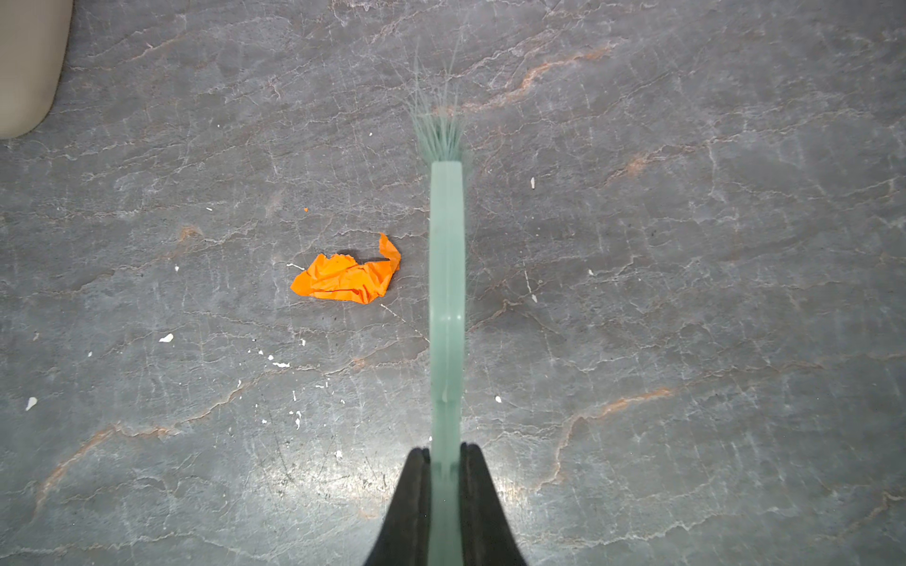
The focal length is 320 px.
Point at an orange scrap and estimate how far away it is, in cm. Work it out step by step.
Location: (335, 278)
Edges: (299, 294), (400, 259)
Size in the image = sqrt((400 - 299)**2 + (294 - 259)**2) = 107 px
Actual size ~ 8.4 cm
Distance = focal length * actual size / size in the image = 320 * 8.4 / 107 = 25.1 cm
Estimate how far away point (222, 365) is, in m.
0.252
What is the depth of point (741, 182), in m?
0.253
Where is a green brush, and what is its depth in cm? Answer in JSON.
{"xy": [439, 130], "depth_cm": 27.0}
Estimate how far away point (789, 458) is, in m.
0.225
